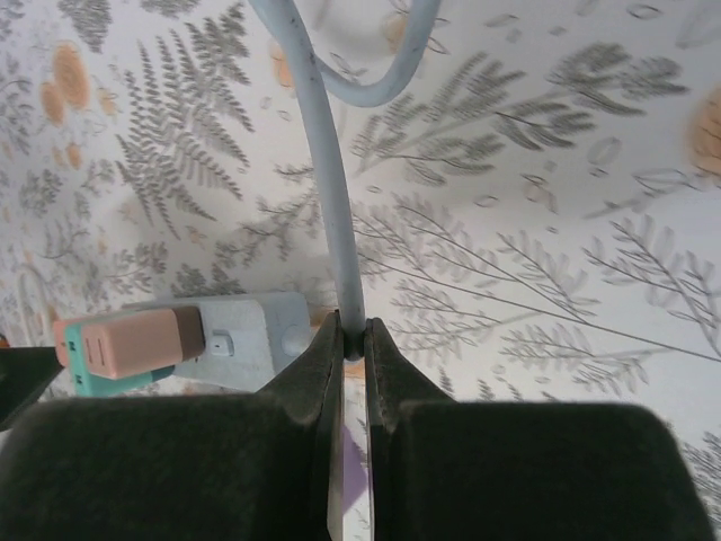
camera range to the surface at (358, 135) = 7.0 inches.
range to the grey-blue socket strip at (242, 331) = 7.8 inches.
the surface at (62, 307) distance from lens = 17.5 inches.
the surface at (254, 16) camera range = 7.4 inches.
nearer to lens (the surface at (595, 114) / the surface at (399, 285)) = The surface at (595, 114).
the grey-blue socket strip at (242, 331) to the surface at (358, 135) dist = 3.9 inches.
viewer distance to the surface at (501, 143) = 5.8 inches.
measured distance the surface at (595, 114) to the surface at (399, 285) = 3.8 inches.
